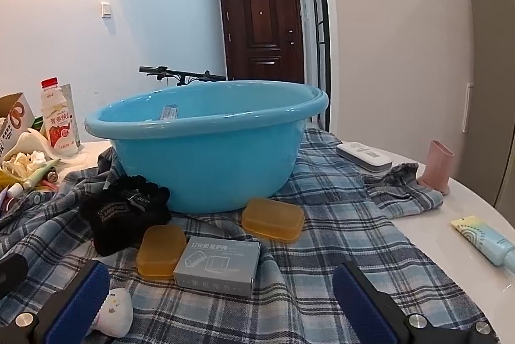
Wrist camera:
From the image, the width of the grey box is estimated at 6.3cm.
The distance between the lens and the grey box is 20.6cm.
